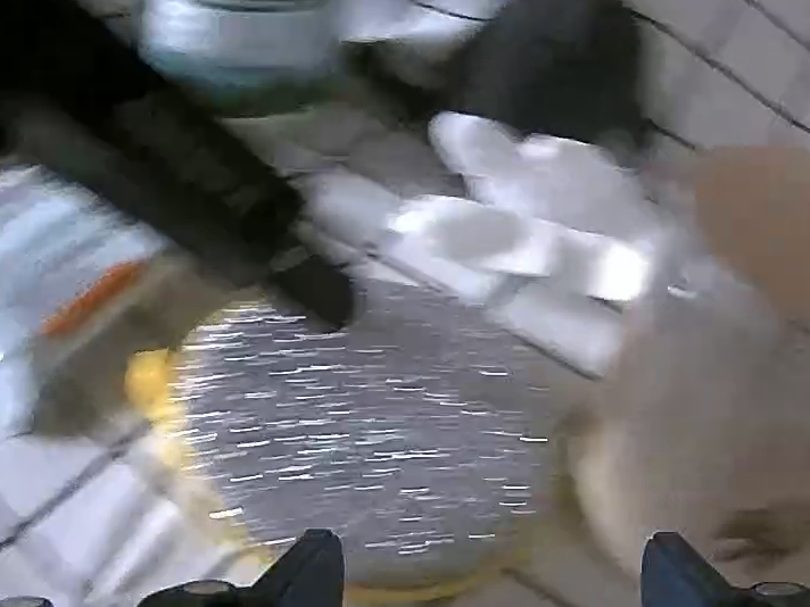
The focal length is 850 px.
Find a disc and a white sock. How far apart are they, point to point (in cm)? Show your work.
Disc: pixel (364, 424), depth ~ 21.6 cm
White sock: pixel (535, 219), depth ~ 28.8 cm
Gap across the image ~ 7.9 cm
Depth gap = 28.8 - 21.6 = 7.2 cm
Total distance = sqrt(gap across the image**2 + depth gap**2) = sqrt(7.9**2 + 7.2**2) = 10.7 cm
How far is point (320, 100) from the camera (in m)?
0.328
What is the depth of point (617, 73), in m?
0.312
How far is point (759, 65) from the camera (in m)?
0.351
